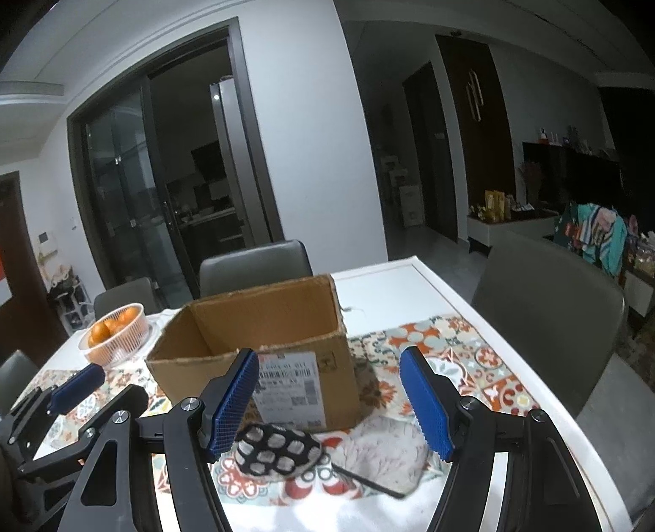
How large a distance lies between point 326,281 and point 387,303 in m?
0.224

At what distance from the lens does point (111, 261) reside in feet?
5.118

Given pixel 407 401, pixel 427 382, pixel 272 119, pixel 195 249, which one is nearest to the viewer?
pixel 427 382

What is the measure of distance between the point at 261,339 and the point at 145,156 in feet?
5.649

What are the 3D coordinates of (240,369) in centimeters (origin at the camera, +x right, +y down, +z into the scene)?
(-3.5, 4.2, 9.6)

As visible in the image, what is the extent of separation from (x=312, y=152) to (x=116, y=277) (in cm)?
178.8

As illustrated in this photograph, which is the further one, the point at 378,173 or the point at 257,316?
the point at 378,173

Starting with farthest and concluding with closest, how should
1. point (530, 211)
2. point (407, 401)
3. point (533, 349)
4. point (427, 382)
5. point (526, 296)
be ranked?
1. point (530, 211)
2. point (526, 296)
3. point (533, 349)
4. point (407, 401)
5. point (427, 382)

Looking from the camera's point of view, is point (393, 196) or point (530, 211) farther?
point (393, 196)

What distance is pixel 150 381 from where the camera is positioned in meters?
0.409

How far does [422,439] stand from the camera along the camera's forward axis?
216 millimetres

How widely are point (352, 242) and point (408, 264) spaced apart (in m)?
0.855

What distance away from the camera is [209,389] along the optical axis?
8.2 cm

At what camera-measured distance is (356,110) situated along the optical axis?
126.6 cm

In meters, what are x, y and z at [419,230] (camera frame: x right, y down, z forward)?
(1.244, -0.495, 3.372)

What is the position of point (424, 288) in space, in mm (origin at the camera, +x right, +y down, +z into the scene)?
(217, 48, 558)

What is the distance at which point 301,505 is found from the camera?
0.606 ft

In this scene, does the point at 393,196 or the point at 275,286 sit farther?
the point at 393,196

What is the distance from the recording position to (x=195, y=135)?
9.772 feet

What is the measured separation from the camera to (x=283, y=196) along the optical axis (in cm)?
141.7

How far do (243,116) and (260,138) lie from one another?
18.5 centimetres

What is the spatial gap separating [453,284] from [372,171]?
1127 millimetres

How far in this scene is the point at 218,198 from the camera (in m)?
3.462
